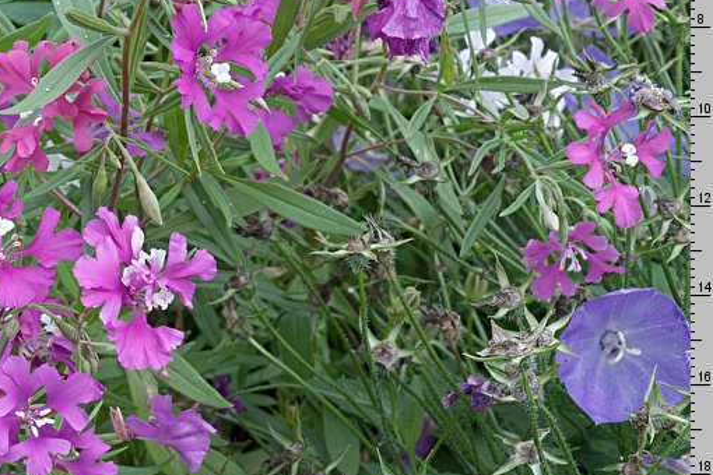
The flower cluster at (617, 159) measures 2.3 cm across.
